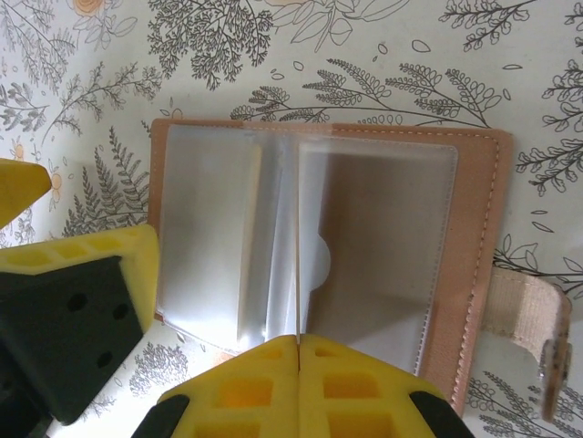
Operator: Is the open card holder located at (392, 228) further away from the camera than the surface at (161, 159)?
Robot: No.
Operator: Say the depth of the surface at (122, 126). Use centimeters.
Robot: Approx. 20.4 cm.
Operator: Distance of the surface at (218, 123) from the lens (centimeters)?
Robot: Approx. 16.6 cm.
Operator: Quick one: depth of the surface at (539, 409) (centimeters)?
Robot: Approx. 10.7 cm.
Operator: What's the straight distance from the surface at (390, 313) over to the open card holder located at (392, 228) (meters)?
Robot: Approx. 0.030 m.
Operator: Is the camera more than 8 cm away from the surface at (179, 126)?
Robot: Yes.
